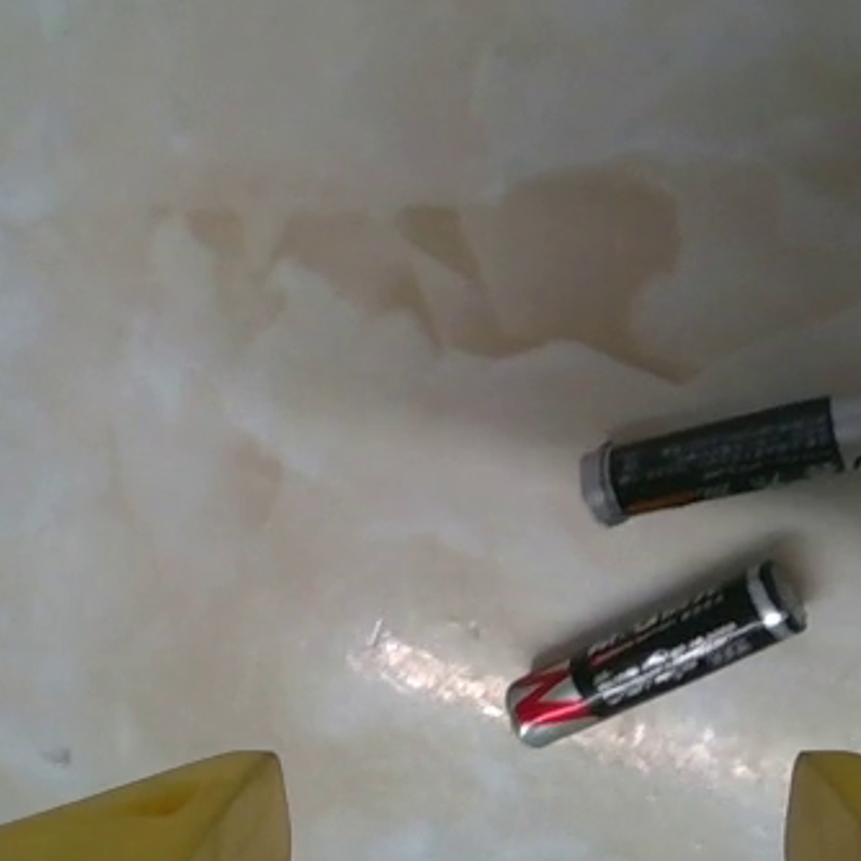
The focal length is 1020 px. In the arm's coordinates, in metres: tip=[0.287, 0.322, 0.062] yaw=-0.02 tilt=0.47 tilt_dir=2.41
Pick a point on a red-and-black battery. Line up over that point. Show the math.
Red-and-black battery: at (656, 653)
Where the gripper would land: (653, 642)
Offset right in the image ≈ 0.000 m
Offset up in the image ≈ -0.001 m
Image right, in the arm's axes = (cos(yaw), sin(yaw)) = (cos(-0.02), sin(-0.02)) = (1.000, -0.020)
Image up, in the arm's axes = (-sin(yaw), cos(yaw)) = (0.020, 1.000)
Move = offset right × image right + offset up × image up = 0.000 × (1.000, -0.020) + (-0.001) × (0.020, 1.000) = (0.000, -0.001) m
Goal = tip + move = (0.287, 0.322) + (0.000, -0.001) = (0.287, 0.321) m
Length of the move = √(0.000² + (-0.001)²) = 0.001 m
Lined up already (within 0.02 m)? 0.001 < 0.02, so yes
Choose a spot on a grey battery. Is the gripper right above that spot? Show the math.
Grey battery: at (751, 452)
Where the gripper would land: (653, 642)
Offset right in the image ≈ 0.011 m
Offset up in the image ≈ 0.026 m
Image right, in the arm's axes = (cos(yaw), sin(yaw)) = (cos(-0.02), sin(-0.02)) = (1.000, -0.020)
Image up, in the arm's axes = (-sin(yaw), cos(yaw)) = (0.020, 1.000)
Move = offset right × image right + offset up × image up = 0.011 × (1.000, -0.020) + 0.026 × (0.020, 1.000) = (0.012, 0.026) m
Goal = tip + move = (0.287, 0.322) + (0.012, 0.026) = (0.299, 0.348) m
Length of the move = √(0.012² + 0.026²) = 0.029 m
Lined up (within 0.02 m)? 0.029 ≥ 0.02, so no
